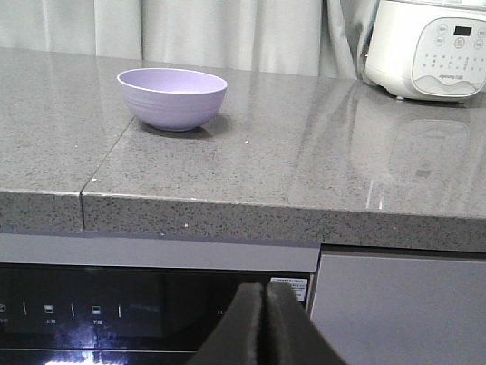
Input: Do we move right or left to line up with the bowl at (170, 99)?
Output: left
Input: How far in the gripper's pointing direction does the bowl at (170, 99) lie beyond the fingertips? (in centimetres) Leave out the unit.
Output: 42.3
